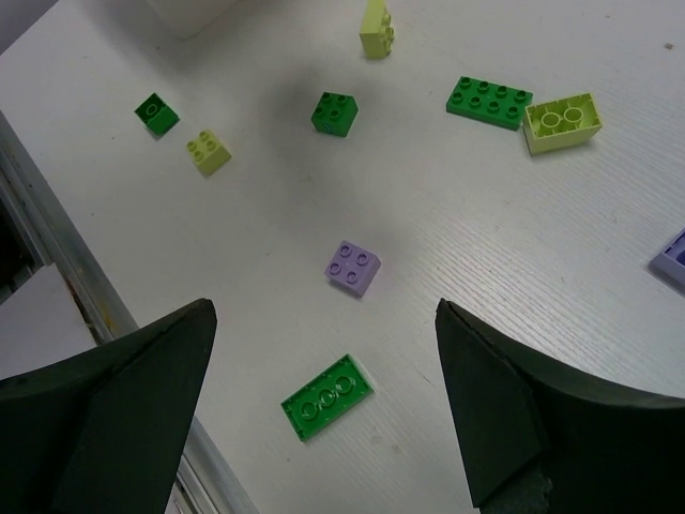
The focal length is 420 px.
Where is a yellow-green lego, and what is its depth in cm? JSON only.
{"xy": [560, 123], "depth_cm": 31.6}
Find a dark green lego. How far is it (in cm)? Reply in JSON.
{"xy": [336, 111], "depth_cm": 37.9}
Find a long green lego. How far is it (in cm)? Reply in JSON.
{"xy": [340, 386], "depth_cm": 31.1}
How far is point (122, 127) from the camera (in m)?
0.486
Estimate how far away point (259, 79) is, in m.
0.448
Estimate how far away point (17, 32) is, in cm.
63.3
